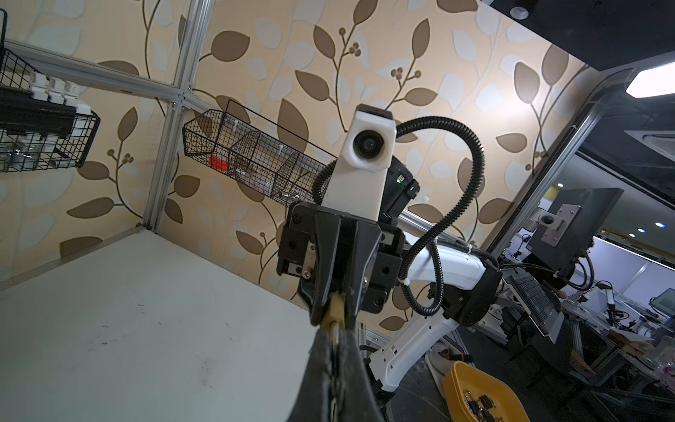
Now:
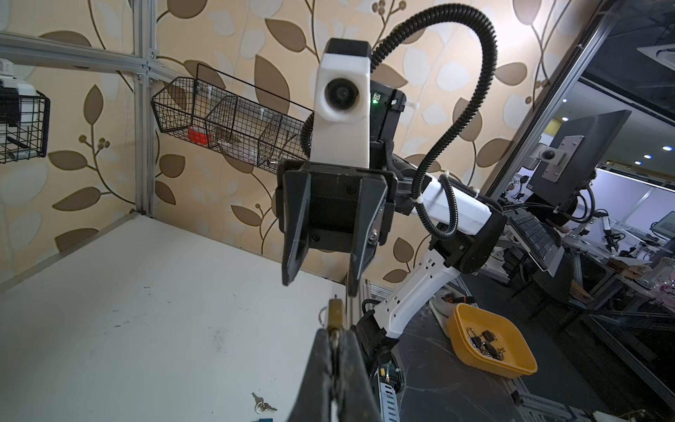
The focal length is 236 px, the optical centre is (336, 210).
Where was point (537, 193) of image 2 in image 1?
[536, 255]
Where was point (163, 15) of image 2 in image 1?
[206, 56]
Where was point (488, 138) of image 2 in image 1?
[490, 197]
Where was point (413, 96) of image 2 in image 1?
[422, 152]
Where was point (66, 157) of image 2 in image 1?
[91, 167]
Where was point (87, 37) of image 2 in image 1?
[137, 67]
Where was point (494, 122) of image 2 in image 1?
[496, 183]
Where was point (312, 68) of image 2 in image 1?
[332, 115]
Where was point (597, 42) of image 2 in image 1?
[590, 124]
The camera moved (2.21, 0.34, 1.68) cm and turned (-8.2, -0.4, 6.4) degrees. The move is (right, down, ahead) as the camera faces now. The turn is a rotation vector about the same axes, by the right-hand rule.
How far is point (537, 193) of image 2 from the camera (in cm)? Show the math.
In image 1: (536, 255)
Lens distortion: small
Corrected for the turn = (536, 255) rotated by (8.2, 0.4, -6.4) degrees = (539, 199)
Parallax in y = 199 − 193 = 6 px, too small to triangulate
Depth ≈ 68.5 cm
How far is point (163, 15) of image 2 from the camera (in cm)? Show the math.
In image 1: (206, 56)
Lens distortion: small, but non-square pixels can throw off triangulation
Depth ≈ 59.7 cm
